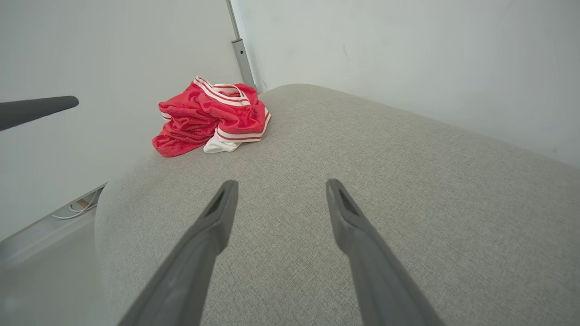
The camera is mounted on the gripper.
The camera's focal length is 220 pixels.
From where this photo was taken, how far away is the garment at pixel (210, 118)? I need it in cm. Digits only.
35.1
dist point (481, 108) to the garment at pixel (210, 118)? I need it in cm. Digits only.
47.6
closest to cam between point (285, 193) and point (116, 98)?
point (285, 193)
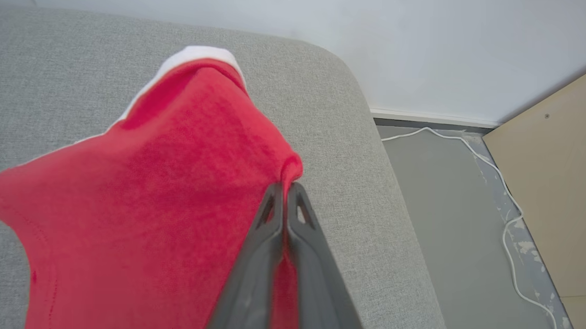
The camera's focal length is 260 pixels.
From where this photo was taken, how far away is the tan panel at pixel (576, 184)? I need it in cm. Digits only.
67.7
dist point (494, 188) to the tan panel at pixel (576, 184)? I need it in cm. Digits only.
20.5
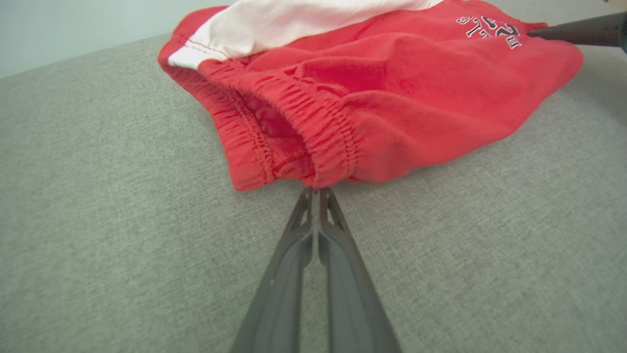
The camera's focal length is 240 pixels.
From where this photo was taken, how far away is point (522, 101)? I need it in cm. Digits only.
13.8
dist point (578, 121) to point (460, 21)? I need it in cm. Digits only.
11.5
